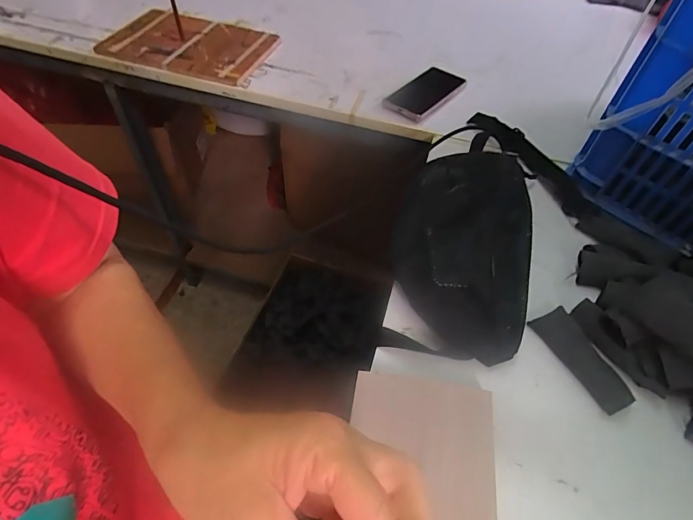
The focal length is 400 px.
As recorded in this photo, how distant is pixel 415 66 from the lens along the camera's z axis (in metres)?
0.922

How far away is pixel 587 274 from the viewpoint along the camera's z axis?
1.447ft

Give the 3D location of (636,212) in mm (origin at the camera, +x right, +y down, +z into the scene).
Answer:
(365, -60, 499)

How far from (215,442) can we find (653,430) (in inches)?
15.20

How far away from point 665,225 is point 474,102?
45.4 centimetres

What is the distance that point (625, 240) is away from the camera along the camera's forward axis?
476 mm

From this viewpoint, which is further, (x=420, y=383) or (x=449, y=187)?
(x=449, y=187)

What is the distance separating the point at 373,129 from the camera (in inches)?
26.59

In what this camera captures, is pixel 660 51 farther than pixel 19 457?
Yes

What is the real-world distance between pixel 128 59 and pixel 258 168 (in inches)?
32.75

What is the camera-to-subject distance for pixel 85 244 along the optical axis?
0.881ft

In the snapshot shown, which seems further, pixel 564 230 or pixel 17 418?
pixel 564 230

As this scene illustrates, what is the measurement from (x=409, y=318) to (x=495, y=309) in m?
0.084

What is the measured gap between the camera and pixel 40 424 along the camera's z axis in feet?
0.623

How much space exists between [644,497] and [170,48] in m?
0.901

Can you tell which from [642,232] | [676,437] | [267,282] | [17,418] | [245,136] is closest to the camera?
[17,418]

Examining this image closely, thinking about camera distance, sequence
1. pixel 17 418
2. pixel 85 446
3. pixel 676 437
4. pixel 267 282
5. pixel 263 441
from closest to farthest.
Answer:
pixel 263 441, pixel 17 418, pixel 85 446, pixel 676 437, pixel 267 282

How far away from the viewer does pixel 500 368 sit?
1.243 feet

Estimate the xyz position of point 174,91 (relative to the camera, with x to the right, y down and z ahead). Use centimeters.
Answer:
(-32.0, -31.5, 75.8)

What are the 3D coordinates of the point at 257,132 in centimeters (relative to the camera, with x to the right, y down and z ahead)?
(-34.0, -48.9, 155.5)

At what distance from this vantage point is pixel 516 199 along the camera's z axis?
447mm

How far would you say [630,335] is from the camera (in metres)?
0.374

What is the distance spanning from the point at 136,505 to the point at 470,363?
289 mm
